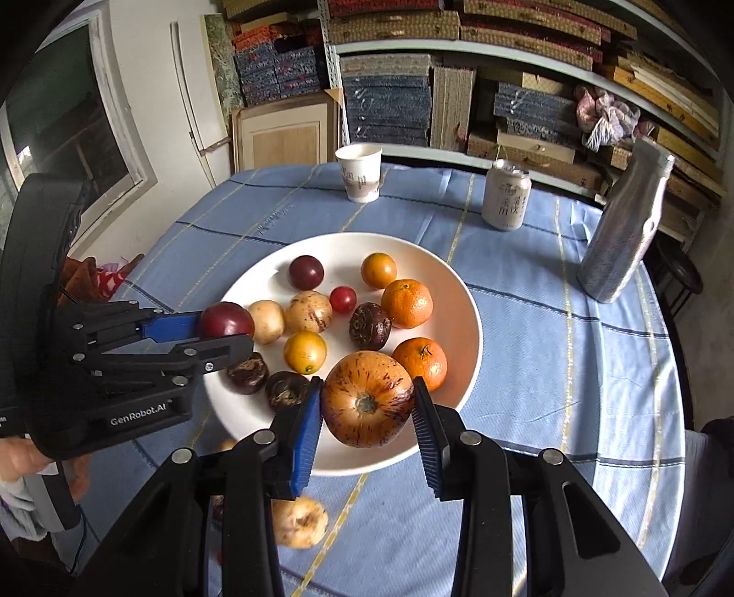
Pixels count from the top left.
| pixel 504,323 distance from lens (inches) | 10.6 |
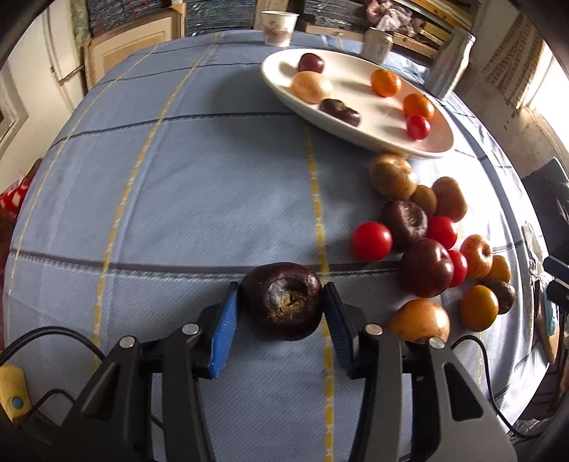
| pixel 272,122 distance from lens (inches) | 7.8 |
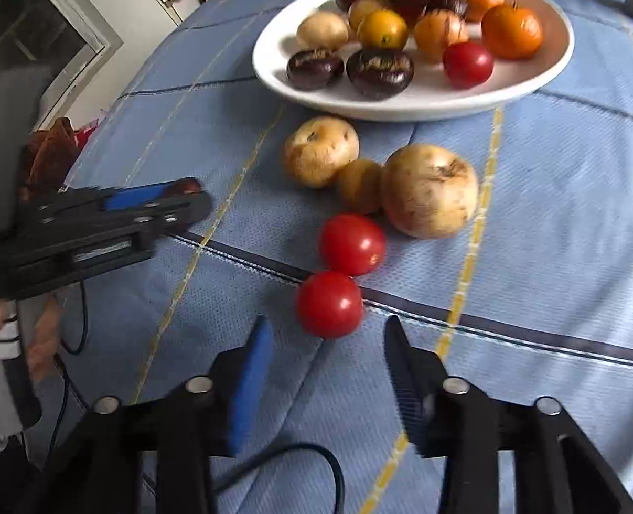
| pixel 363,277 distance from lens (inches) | 6.1 |
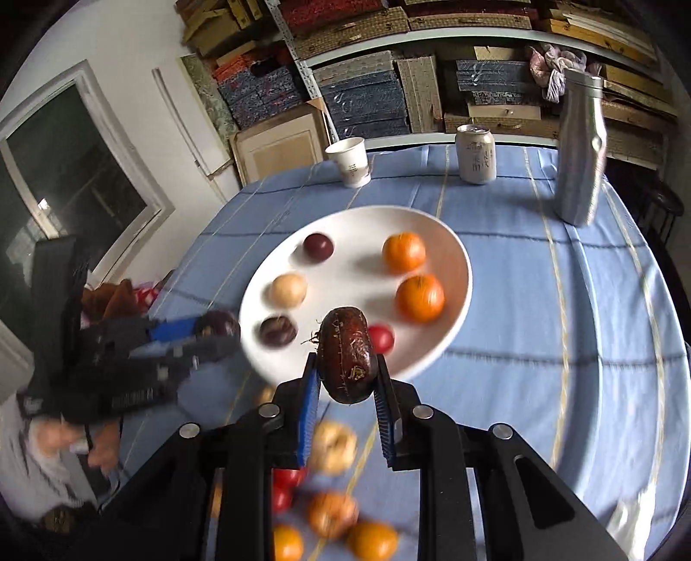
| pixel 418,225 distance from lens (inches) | 12.1 |
